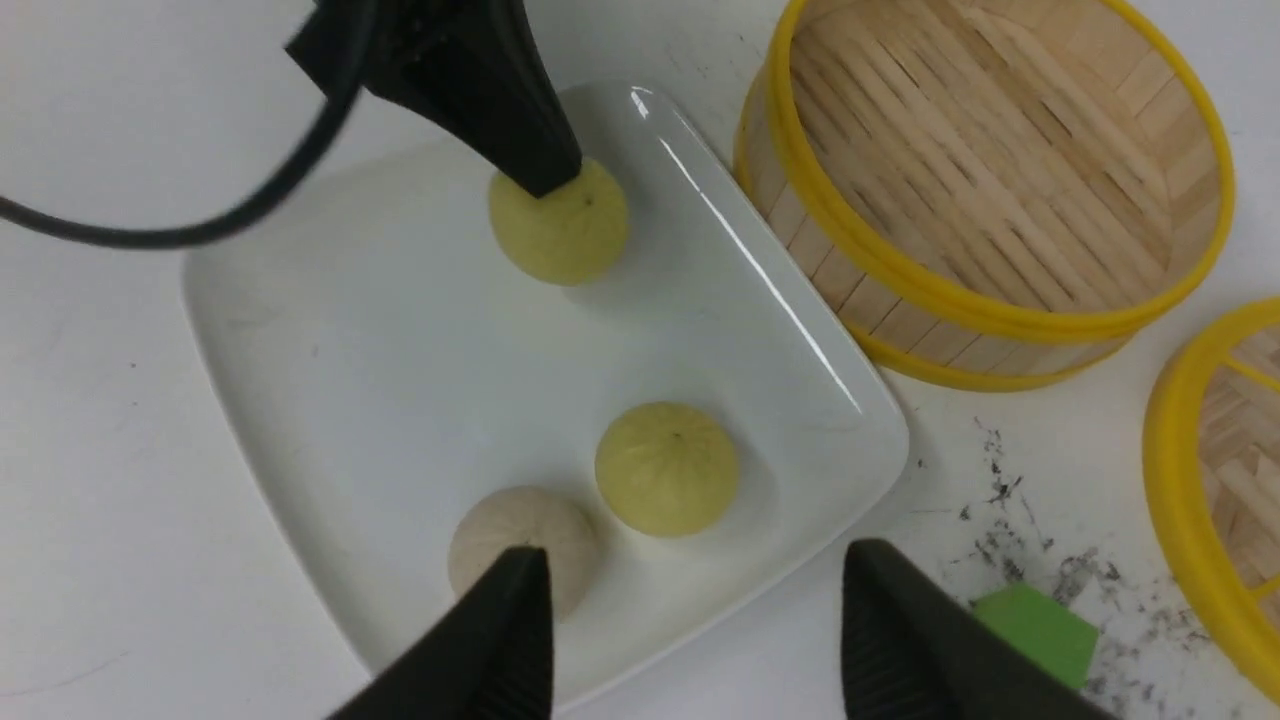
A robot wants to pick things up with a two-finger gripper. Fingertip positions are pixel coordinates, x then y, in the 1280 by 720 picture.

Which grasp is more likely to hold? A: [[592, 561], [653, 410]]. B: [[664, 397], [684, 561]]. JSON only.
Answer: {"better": "B", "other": "blocked"}

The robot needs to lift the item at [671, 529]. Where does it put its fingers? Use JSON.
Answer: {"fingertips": [[576, 430], [749, 524]]}

